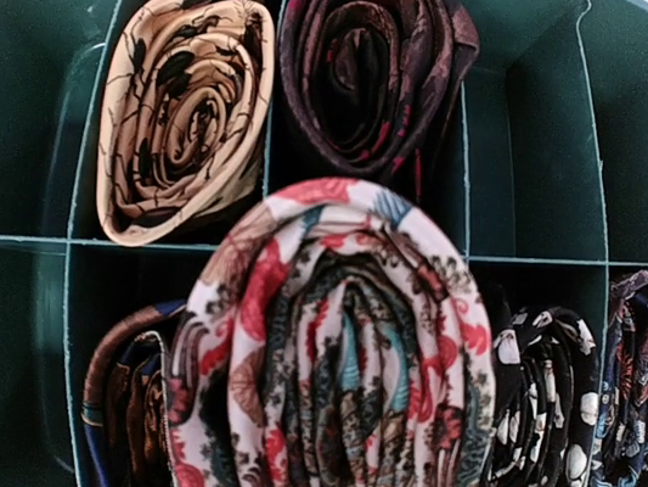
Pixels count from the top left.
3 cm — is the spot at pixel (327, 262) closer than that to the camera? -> no
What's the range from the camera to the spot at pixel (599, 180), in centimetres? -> 13 cm
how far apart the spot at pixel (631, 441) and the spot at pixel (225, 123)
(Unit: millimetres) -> 207 mm
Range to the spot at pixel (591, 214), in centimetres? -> 13 cm
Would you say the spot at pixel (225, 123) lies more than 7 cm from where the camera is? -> yes
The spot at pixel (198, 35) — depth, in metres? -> 0.12 m
